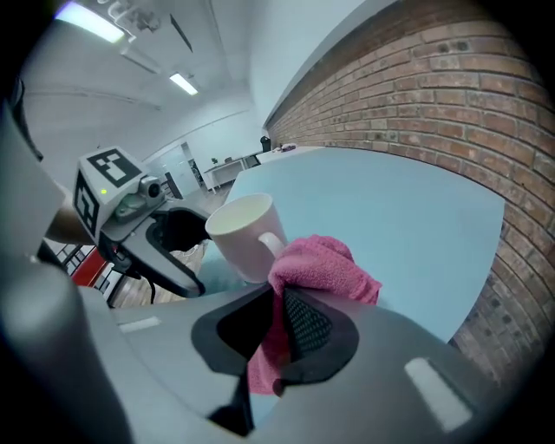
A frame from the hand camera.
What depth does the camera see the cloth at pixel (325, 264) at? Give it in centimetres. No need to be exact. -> 9cm
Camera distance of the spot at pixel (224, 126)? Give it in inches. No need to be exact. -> 130in
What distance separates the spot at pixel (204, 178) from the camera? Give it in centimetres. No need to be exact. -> 386cm
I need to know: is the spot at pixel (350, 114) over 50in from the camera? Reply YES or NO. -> NO
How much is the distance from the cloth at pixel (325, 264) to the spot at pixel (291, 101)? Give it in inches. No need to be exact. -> 73in
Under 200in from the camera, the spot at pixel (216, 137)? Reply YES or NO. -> YES
